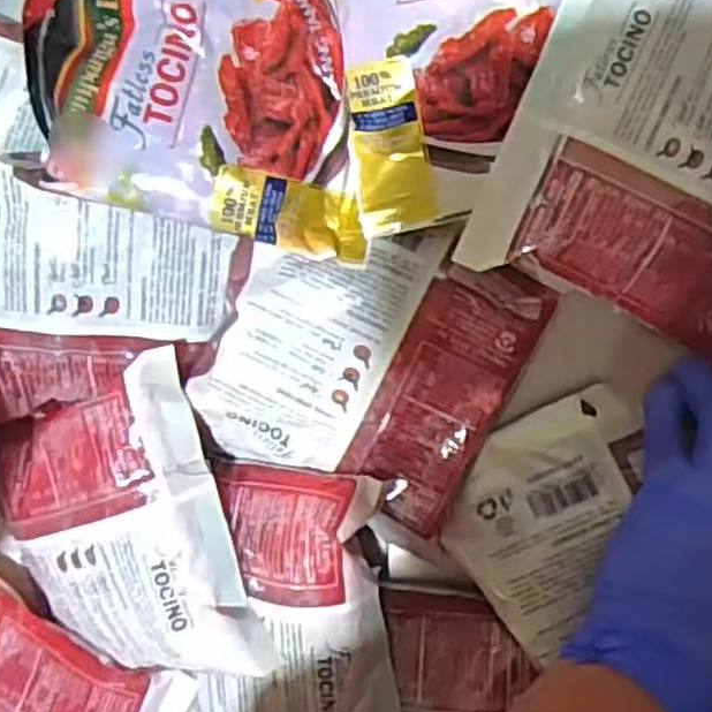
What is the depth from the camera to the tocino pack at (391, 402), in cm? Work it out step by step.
Edge pixels: (249, 259), (508, 398)
Actual size across the line of sight ~ 13.0 cm
Size in the image = sqrt((508 - 249)**2 + (398 - 259)**2) = 294 px
Focal length ~ 850 px
Depth = focal length * actual size / size in the image = 850 * 13.0 / 294 = 37.6 cm
